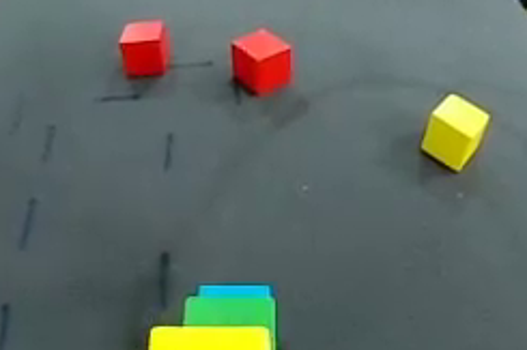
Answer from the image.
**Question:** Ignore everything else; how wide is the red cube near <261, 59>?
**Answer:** 4.0 centimetres.

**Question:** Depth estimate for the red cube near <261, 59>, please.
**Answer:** 28.8 centimetres.

